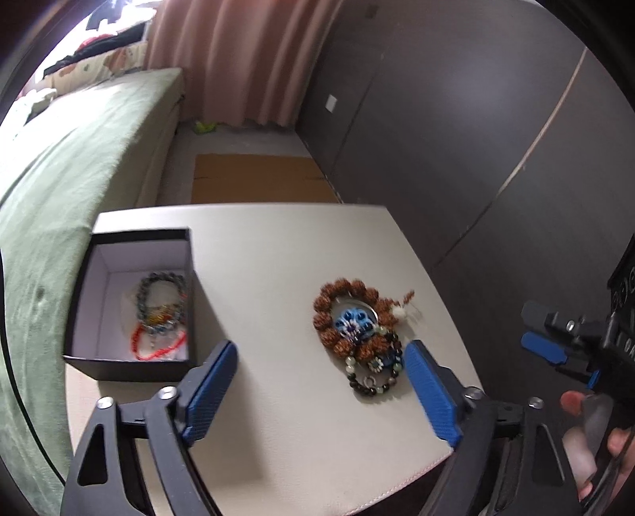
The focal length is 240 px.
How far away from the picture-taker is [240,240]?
0.858 feet

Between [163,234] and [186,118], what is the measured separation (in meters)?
1.497

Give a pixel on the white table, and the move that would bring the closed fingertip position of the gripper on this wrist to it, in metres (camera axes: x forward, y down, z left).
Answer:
(278, 257), offset (0.133, -0.055, 0.044)

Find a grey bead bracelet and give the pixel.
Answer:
(161, 289)

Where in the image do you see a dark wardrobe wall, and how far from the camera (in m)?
[457,119], 0.504 m

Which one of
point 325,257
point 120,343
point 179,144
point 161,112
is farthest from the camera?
point 179,144

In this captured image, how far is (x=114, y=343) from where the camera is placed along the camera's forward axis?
0.149 m

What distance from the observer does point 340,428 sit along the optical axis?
0.579 ft

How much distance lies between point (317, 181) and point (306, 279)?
3.403 ft

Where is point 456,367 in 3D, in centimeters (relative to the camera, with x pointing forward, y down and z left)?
(24.2, 10.8, -16.1)

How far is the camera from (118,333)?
0.155 meters

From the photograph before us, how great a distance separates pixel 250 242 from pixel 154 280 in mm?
114

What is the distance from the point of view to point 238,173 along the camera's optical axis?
1.038 m

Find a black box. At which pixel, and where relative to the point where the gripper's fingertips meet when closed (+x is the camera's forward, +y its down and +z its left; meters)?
[131,301], offset (0.040, -0.013, 0.168)

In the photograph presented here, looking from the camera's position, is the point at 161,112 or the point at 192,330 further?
the point at 161,112

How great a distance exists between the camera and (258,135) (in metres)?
1.328

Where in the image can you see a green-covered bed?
(67,179)

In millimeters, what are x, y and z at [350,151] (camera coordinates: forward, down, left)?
(983, -556, -139)

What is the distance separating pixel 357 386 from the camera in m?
0.197

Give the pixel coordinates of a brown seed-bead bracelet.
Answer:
(350, 318)

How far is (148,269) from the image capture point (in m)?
0.197

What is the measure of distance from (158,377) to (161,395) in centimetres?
10.7

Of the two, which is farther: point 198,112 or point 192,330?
point 198,112
